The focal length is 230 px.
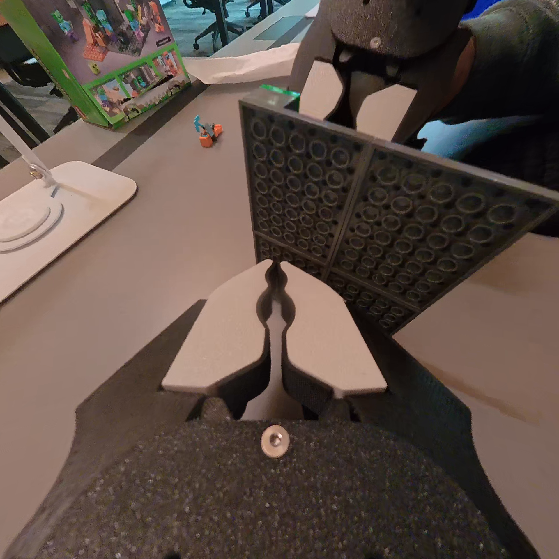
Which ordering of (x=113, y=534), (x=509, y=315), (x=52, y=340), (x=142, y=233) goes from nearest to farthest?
(x=113, y=534) < (x=509, y=315) < (x=52, y=340) < (x=142, y=233)

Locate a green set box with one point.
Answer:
[106,60]

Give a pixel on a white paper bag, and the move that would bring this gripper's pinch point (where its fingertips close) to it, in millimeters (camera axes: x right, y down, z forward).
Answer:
(242, 66), offset (-63, -356, 259)

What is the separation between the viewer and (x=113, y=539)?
0.121 ft

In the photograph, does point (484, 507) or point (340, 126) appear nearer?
point (484, 507)

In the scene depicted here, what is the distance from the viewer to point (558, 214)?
0.189 meters

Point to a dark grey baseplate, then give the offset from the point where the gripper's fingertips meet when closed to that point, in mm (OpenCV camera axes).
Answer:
(393, 226), offset (46, -11, -52)

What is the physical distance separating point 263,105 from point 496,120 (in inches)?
13.52

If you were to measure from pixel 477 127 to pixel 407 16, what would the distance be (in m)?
0.219

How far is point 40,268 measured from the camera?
23.4 centimetres

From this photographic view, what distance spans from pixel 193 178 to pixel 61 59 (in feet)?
0.833

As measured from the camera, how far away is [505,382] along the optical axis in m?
0.146

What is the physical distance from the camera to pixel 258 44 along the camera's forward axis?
675 mm

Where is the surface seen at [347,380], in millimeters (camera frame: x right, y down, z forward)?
(19, 28, 66)

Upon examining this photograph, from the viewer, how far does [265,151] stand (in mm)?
97

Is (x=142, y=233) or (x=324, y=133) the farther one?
(x=142, y=233)

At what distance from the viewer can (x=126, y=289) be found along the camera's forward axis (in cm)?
21.5

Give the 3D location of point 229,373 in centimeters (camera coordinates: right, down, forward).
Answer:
(-1.4, 2.7, 6.6)

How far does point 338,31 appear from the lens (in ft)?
0.460
